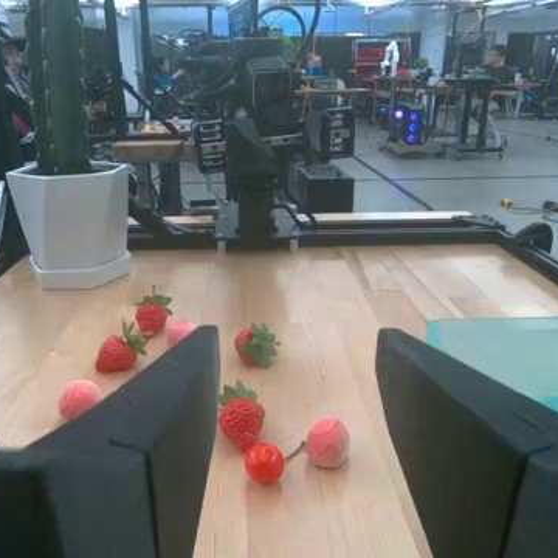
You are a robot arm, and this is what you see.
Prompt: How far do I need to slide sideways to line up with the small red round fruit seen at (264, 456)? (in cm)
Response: Approximately 0.3 cm to the left.

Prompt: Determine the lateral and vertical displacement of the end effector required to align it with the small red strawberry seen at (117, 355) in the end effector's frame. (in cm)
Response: To center the small red strawberry seen at (117, 355) on the tool axis, the gripper moves 13.1 cm to the left and 16.5 cm down.

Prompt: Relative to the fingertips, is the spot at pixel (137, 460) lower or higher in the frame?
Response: The spot at pixel (137, 460) is lower in the frame.

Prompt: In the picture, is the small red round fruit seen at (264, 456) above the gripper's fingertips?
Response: No.

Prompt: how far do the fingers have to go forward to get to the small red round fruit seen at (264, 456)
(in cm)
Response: 16.3 cm.

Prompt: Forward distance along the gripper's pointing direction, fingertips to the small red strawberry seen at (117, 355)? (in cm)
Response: The small red strawberry seen at (117, 355): 29.6 cm.

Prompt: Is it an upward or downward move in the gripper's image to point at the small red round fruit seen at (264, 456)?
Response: Shift down, then it points at the small red round fruit seen at (264, 456).

